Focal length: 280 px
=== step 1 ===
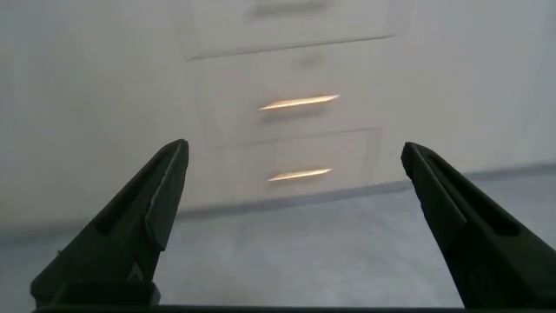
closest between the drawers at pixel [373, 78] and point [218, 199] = The drawers at pixel [373, 78]
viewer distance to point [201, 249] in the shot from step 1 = 79.3cm
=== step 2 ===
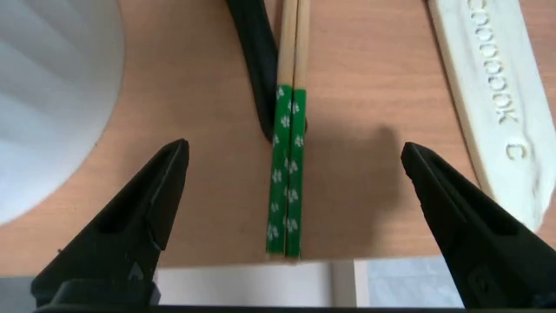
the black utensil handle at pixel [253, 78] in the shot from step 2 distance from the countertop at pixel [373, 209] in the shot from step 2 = 8.9cm
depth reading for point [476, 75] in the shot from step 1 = 65.5cm
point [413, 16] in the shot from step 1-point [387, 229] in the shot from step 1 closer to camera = Point [413, 16] in the shot from step 1
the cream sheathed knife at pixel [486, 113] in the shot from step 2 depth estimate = 14.3cm
